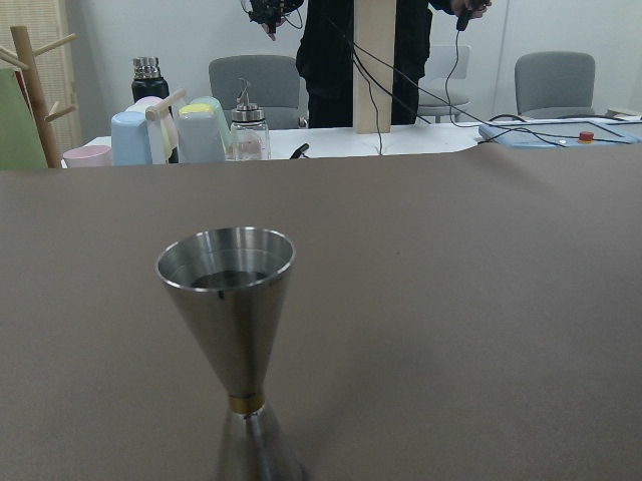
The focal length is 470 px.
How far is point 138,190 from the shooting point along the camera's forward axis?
0.580 metres

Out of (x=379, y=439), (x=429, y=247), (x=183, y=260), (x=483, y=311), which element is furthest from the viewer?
(x=429, y=247)

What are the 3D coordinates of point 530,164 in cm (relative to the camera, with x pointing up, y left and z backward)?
(10.9, -28.9, -64.5)

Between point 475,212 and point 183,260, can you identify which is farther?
point 475,212

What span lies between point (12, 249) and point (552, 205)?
1.800ft

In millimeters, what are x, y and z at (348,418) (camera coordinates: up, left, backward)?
(-92, -14, -246)

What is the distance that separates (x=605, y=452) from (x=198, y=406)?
20.7 centimetres

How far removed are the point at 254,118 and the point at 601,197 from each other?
1.587 ft

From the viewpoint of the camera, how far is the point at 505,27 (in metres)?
2.419

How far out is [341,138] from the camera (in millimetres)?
1240

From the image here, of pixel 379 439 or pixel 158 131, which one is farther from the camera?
pixel 158 131

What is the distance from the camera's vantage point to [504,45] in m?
2.456

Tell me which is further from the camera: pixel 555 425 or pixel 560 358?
pixel 560 358

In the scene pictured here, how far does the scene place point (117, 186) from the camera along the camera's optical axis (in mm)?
597

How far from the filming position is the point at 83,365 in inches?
11.35

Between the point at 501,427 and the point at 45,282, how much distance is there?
1.165 ft

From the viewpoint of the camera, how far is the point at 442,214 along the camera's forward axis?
19.33 inches

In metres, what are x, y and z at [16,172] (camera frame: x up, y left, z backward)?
(0.100, 0.433, -0.659)

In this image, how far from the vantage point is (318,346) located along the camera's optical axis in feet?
0.985

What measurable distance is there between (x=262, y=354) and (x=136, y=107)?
0.704m

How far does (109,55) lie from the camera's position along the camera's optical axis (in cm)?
226.8

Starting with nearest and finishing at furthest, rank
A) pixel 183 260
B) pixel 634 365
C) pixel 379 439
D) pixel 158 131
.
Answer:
pixel 183 260, pixel 379 439, pixel 634 365, pixel 158 131

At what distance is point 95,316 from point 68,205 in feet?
0.846
